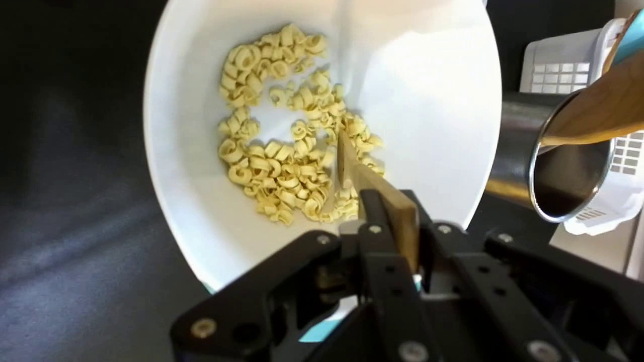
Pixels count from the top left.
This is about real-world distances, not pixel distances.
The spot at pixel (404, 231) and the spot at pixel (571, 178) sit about 15.3 in from each other.
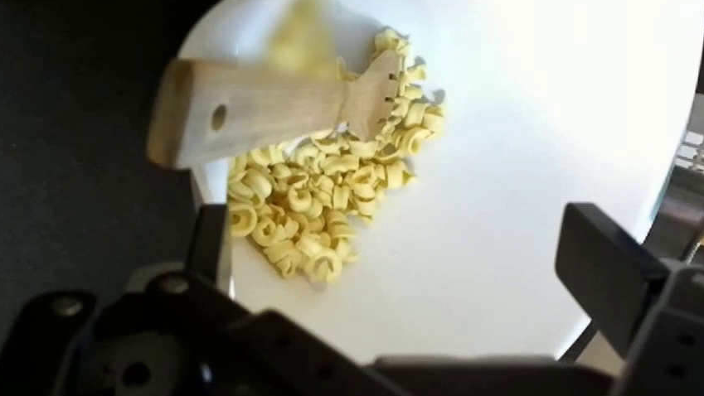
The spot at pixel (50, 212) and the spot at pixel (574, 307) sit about 11.8 in from each other.
